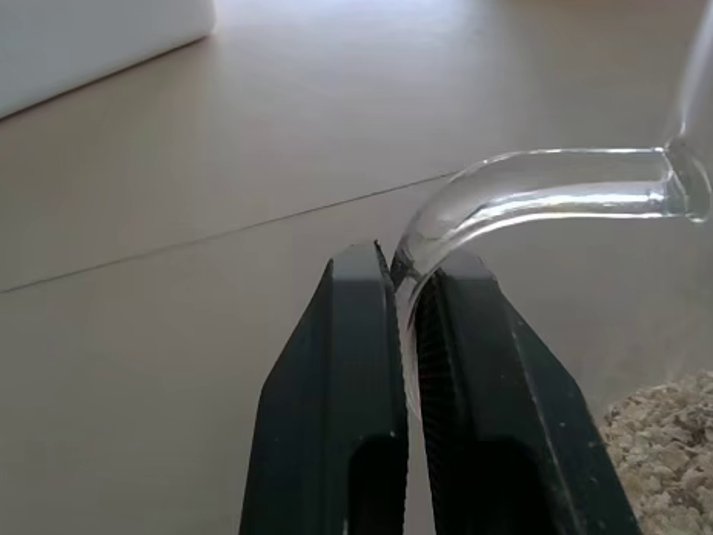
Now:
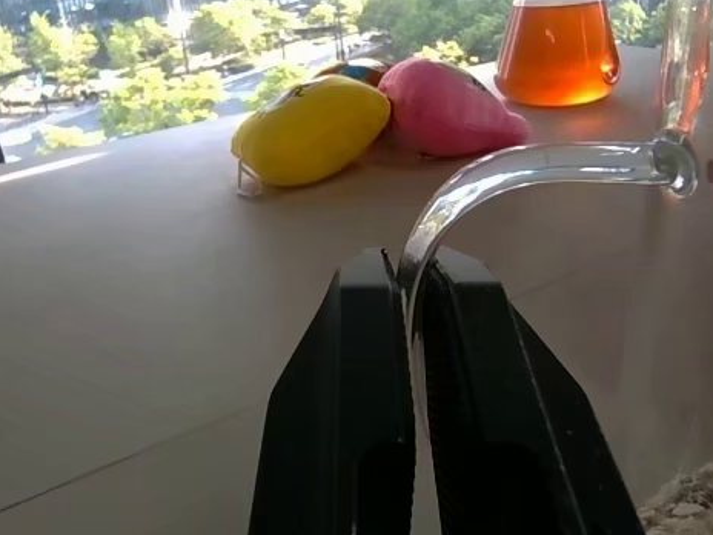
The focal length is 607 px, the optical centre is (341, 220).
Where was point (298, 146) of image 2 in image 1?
out of view
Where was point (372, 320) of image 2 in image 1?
on the gripper
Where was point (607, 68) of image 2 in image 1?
out of view
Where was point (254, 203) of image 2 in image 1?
out of view
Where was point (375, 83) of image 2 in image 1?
out of view
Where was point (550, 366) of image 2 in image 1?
on the gripper
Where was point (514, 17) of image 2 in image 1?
out of view
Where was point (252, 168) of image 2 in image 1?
out of view
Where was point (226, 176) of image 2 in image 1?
out of view
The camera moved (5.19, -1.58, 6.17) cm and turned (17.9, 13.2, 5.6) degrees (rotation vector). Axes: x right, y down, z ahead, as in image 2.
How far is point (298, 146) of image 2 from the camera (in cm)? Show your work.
In image 1: out of view, so can't triangulate
Estimated depth ≈ 36.2 cm
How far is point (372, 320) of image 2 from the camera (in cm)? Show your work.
In image 1: it moves with the camera, so can't triangulate
Estimated depth ≈ 7.3 cm
